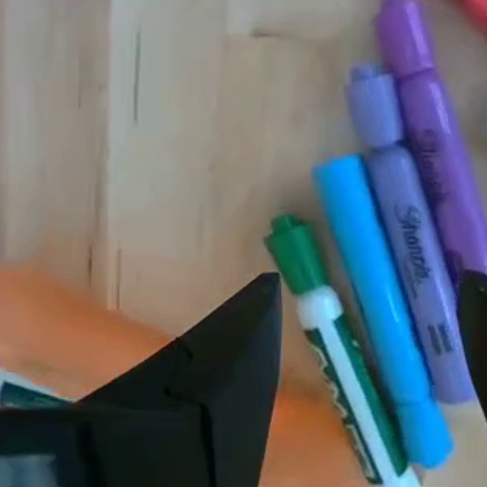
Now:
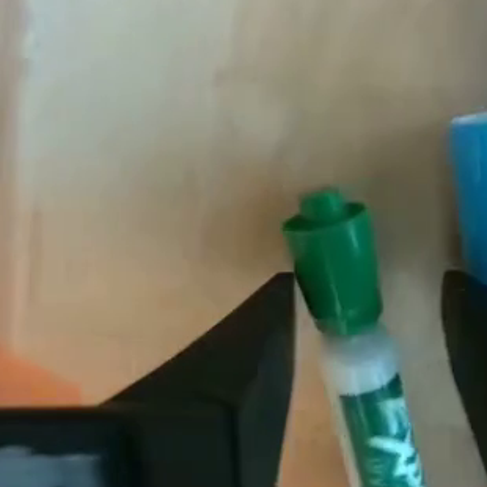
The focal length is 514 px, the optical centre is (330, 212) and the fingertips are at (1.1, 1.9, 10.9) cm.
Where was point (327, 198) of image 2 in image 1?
[284, 219]
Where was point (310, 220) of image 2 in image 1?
[277, 232]
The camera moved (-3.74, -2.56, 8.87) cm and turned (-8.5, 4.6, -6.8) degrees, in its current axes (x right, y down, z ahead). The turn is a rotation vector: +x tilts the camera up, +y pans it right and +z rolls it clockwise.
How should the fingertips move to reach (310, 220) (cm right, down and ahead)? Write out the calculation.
In image 1: (277, 232)
Lens distortion: small
Without the rotation = (277, 232) rotated by (8.5, -4.6, 6.8) degrees = (237, 146)
Disparity in y = 146 - 220 = -74 px
Pixels from centre = 146 - 212 = -66 px
Depth = (focal length * move down - pixels from centre * move ahead) / disparity = (514 * (-2.56) - (-66) * 8.87) / (-74) = (-1315.84 - (-585.42)) / (-74) = -730.42 / (-74) = 9.9 cm
Right of the camera = (x - centre x) * depth / focal length = (310 - 330) * 9.9 / 514 = -0.4 cm
Down from the camera = (y - centre y) * depth / focal length = (220 - 212) * 9.9 / 514 = 0.2 cm
From the fingertips = (right, down, depth) - fingertips = (-0.4, 0.2, 9.9) - (1.1, 1.9, 10.9) = (-1.5, -1.7, -1.0) cm
Between the fingers? no
